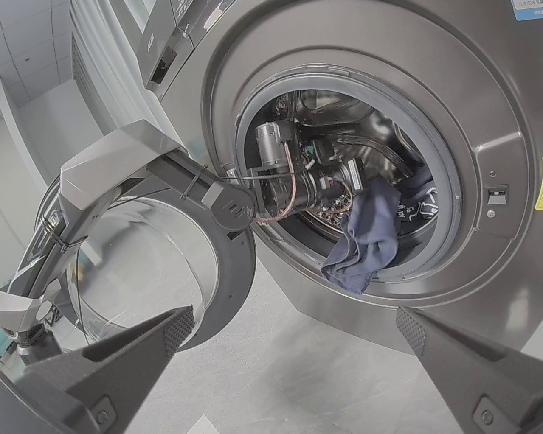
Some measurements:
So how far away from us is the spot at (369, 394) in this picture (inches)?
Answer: Somewhere near 16.1 in.
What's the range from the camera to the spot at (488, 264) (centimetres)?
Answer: The depth is 17.7 cm.
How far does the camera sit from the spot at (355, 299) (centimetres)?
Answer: About 40.1 cm.
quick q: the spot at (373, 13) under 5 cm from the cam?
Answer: nope
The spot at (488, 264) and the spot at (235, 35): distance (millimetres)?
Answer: roughly 381 mm
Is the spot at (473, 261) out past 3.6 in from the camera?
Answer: yep
